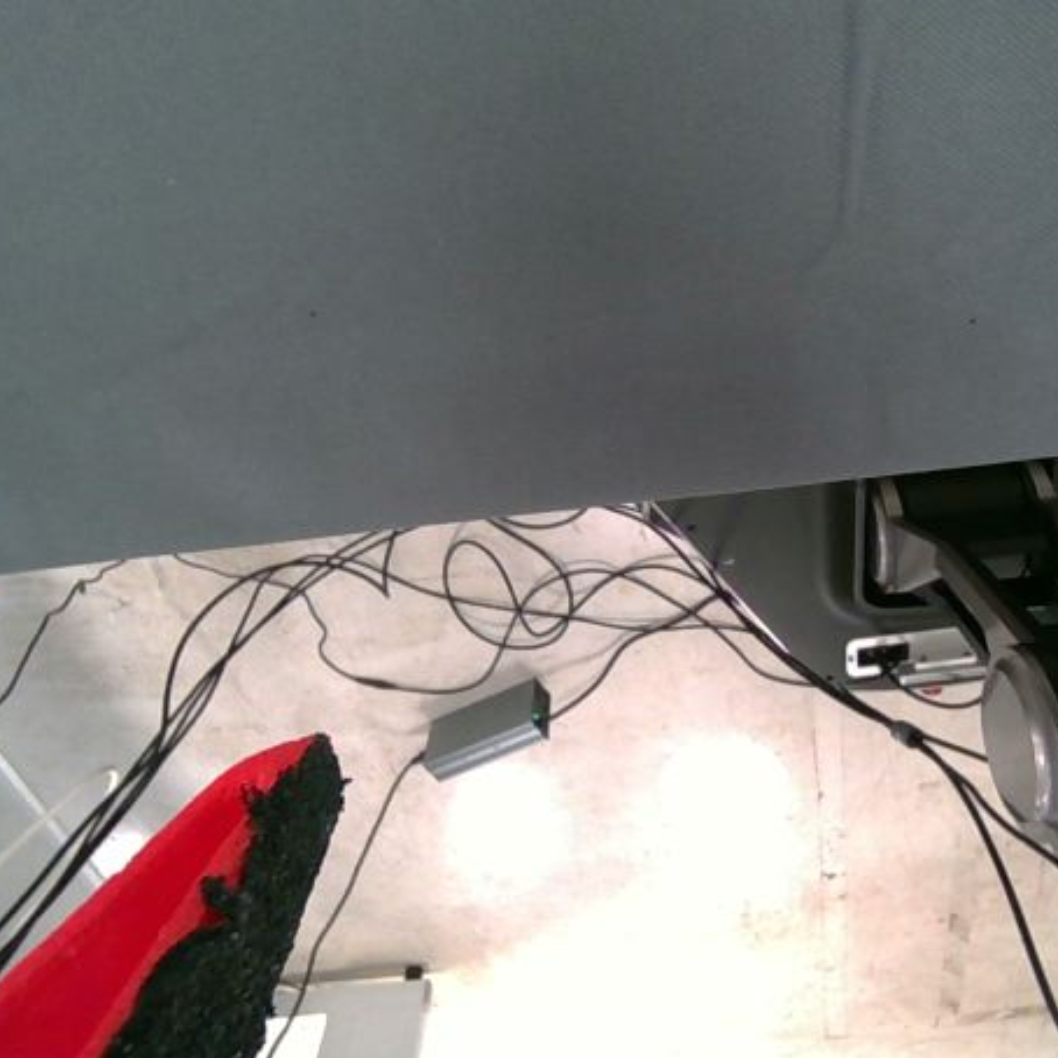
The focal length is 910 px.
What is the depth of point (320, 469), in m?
0.231
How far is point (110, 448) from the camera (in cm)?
22.4
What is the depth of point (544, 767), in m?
1.547
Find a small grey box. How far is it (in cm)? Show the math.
Location: (499, 723)
Edges: (424, 755), (549, 704)
Apparent size = √((549 - 424)² + (755 - 704)²) = 135 px
Actual size ≈ 21.5 cm
Depth = focal length × actual size / apparent size = 910 × 21.5 / 135 = 144.9 cm
